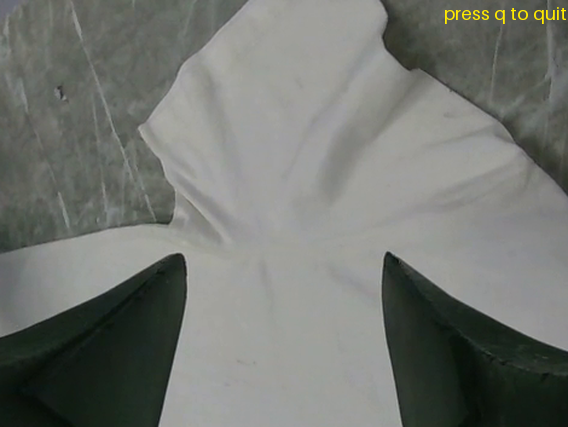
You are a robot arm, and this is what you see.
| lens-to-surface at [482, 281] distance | 22.9 cm |
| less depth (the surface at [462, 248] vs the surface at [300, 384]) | the surface at [462, 248] |
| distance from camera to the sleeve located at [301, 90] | 26.9 cm |
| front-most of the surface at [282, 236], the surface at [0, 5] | the surface at [282, 236] |
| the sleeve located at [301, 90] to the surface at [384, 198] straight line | 7.8 cm |
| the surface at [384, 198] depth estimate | 25.1 cm |
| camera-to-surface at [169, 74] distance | 32.5 cm |
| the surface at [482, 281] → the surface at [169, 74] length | 23.7 cm |
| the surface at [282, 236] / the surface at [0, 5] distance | 33.3 cm |
